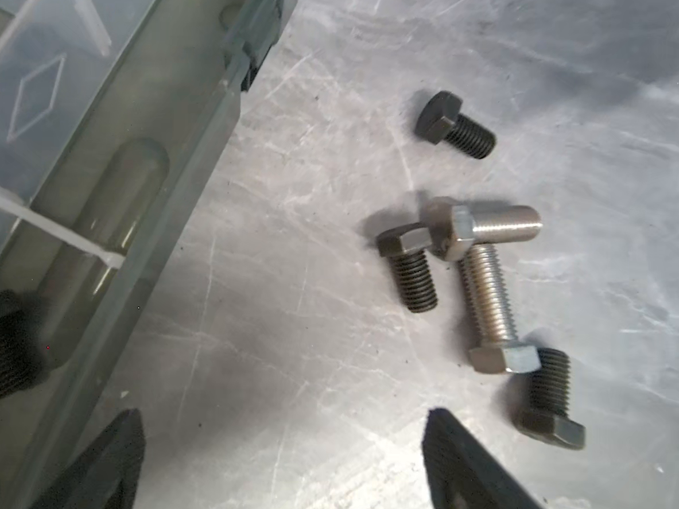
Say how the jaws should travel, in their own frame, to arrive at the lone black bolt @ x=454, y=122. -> Right: 7.7 centimeters, up: 4.4 centimeters and forward: 10.7 centimeters.
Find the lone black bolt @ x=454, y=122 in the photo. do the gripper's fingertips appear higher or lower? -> Lower.
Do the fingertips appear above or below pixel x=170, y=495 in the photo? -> Above.
